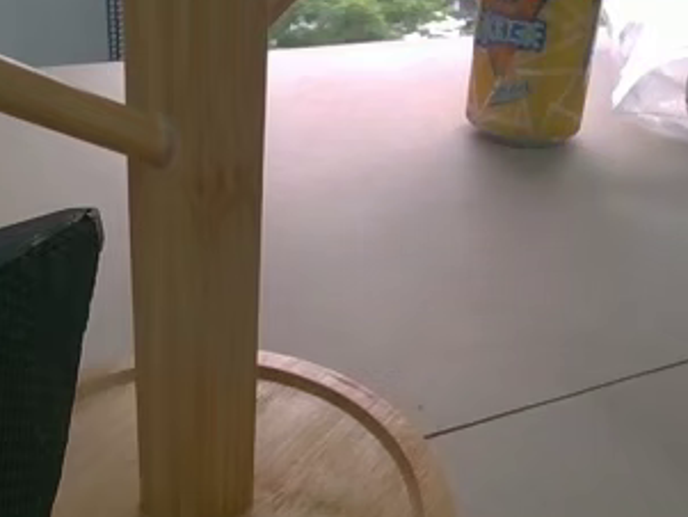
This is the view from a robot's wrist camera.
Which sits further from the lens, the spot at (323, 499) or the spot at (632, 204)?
the spot at (632, 204)
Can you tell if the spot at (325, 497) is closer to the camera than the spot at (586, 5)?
yes
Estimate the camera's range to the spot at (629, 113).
~20.9 in
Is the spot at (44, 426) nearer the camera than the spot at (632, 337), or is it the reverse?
the spot at (44, 426)
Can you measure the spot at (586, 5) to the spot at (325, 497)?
~12.7 in
